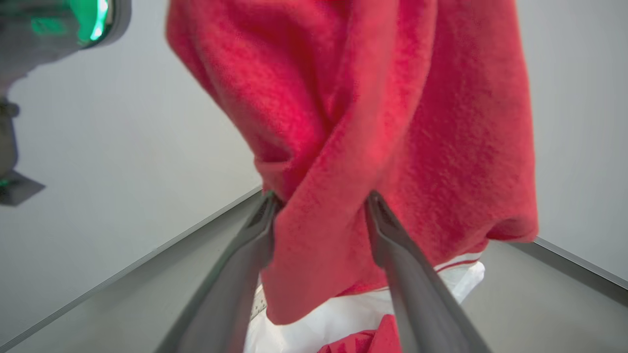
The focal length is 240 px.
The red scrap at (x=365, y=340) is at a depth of 35 centimeters.
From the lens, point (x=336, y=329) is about 42 centimeters away.
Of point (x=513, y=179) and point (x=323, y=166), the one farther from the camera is point (x=513, y=179).
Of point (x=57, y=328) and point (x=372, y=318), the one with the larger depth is point (x=57, y=328).
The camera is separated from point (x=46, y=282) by 39 centimeters.
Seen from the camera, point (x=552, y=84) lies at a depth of 39 centimeters.
